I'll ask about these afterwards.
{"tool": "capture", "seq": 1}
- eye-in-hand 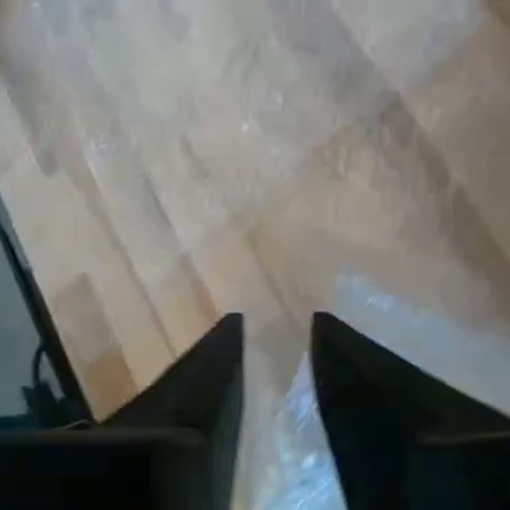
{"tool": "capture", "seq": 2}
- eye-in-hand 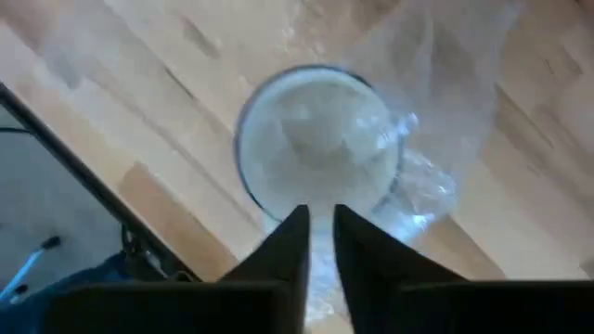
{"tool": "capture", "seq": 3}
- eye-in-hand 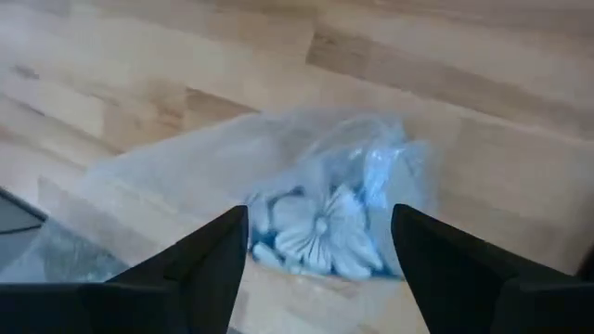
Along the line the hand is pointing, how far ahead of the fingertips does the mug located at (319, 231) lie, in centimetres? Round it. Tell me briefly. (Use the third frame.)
Looks like 11 cm.

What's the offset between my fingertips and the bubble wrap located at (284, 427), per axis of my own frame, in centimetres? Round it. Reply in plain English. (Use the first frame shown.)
2 cm right, 16 cm down and 15 cm forward in the gripper frame.

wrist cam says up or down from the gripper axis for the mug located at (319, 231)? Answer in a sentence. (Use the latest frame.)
The answer is down.

